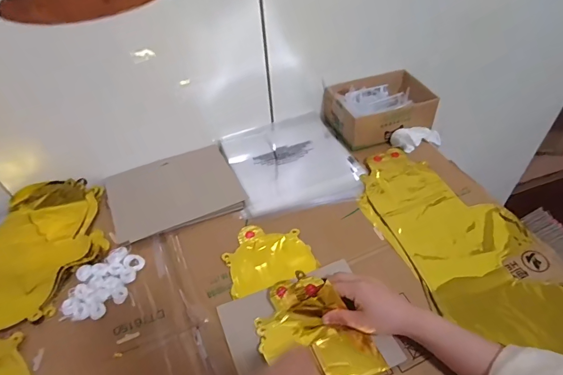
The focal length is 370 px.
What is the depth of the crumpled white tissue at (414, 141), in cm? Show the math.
Endpoints: (389, 142), (440, 136)
Actual size ≈ 9.9 cm
Size in pixels = sqrt((440 - 389)^2 + (142 - 136)^2) = 51 px
Depth = focal length * actual size / size in pixels = 370 * 9.9 / 51 = 71.8 cm
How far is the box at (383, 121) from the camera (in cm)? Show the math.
Endpoints: (325, 123), (436, 95)
Actual size ≈ 22.5 cm
Size in pixels = sqrt((436 - 325)^2 + (123 - 95)^2) = 114 px
Depth = focal length * actual size / size in pixels = 370 * 22.5 / 114 = 73.0 cm
